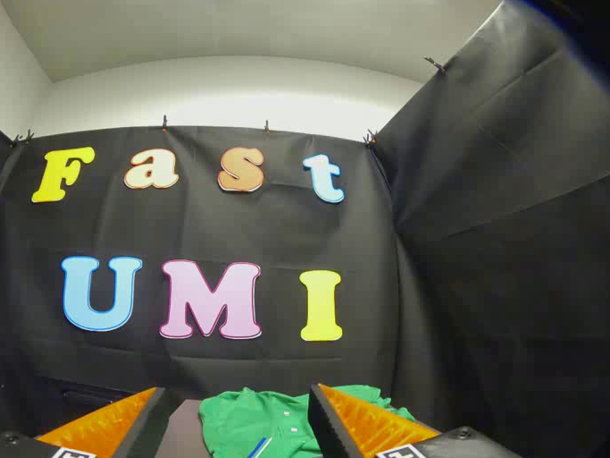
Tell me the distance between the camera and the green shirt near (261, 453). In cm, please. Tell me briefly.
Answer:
Looks like 22.6cm.
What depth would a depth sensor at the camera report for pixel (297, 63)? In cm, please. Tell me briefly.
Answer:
About 191.8cm from the camera.
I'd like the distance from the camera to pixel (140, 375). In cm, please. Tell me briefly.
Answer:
Roughly 71.2cm.
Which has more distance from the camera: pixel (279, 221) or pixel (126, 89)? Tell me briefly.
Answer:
Looks like pixel (126, 89).
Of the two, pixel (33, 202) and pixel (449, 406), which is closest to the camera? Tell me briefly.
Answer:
That would be pixel (449, 406).
